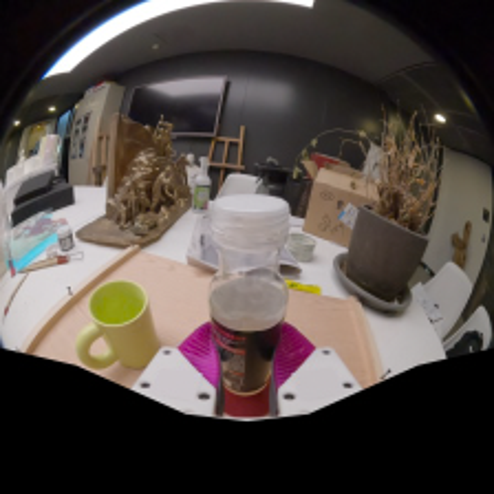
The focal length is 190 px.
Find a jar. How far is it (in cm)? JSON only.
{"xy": [248, 294], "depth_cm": 9.4}
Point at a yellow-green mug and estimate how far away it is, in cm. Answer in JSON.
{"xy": [120, 312], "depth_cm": 20.8}
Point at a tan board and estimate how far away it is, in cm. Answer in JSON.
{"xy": [177, 292], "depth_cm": 34.1}
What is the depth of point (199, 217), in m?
0.733
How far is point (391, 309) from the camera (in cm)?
34.5
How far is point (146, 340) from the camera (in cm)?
17.8
